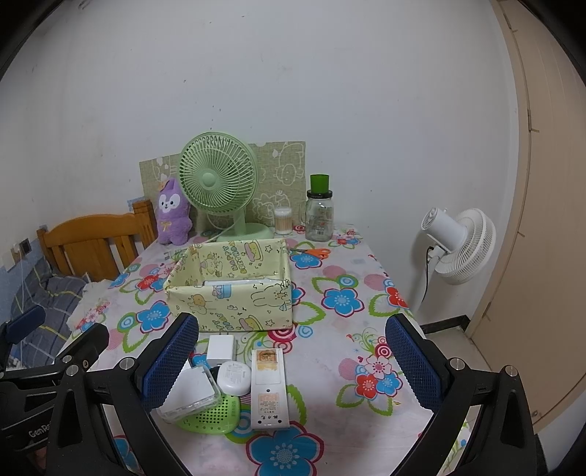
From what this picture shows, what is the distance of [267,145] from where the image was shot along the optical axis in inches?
25.78

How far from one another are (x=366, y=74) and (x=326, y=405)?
2.806ft

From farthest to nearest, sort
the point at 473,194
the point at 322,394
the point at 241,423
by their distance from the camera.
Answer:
the point at 473,194
the point at 322,394
the point at 241,423

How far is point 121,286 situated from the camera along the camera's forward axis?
46.3 cm

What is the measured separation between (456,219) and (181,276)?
86.4 centimetres

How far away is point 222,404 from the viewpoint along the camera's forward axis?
229mm

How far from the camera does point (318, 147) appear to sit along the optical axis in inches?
26.05

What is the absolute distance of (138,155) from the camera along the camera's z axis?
62.8 cm

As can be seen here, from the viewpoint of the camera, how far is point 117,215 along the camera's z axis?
2.268 feet

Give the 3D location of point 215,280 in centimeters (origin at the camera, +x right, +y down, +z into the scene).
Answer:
(-16.2, 6.3, 46.4)

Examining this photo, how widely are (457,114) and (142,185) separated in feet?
4.077

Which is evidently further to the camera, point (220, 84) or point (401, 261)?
point (401, 261)

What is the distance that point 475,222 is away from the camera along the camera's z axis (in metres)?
0.563

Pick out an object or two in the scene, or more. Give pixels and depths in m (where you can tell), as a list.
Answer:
- white floor fan (458, 245): 0.606 m
- yellow patterned box (234, 289): 0.303 m
- green perforated tray (212, 416): 0.209 m
- round white case (234, 378): 0.247 m
- white cube adapter (221, 348): 0.294 m
- clear lidded case (190, 394)

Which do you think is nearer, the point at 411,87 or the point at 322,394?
the point at 322,394

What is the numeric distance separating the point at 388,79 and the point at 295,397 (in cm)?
88.3

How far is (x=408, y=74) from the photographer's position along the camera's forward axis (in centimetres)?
52.7

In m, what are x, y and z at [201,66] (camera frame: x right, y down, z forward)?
(-0.289, -0.602, 0.505)
